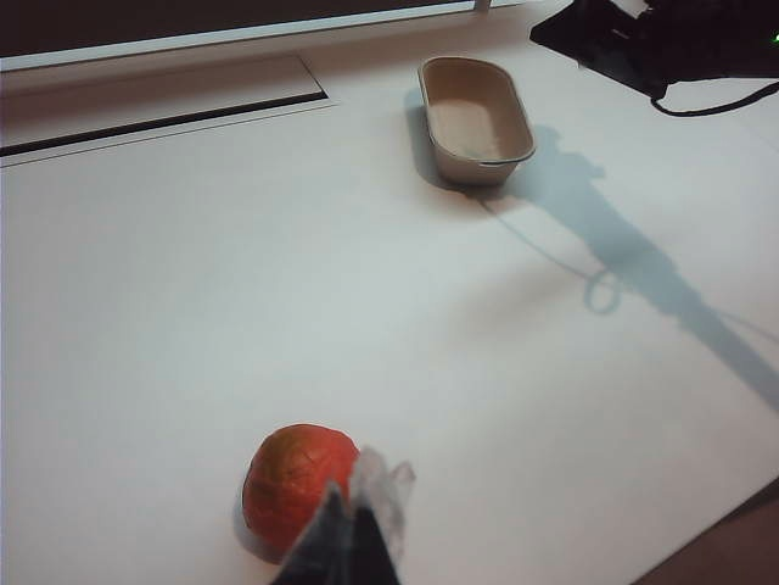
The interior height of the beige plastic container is 46 mm.
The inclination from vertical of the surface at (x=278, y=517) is 28°.
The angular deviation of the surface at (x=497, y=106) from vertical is 25°.
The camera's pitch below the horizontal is 52°.
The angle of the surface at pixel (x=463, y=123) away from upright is 89°.
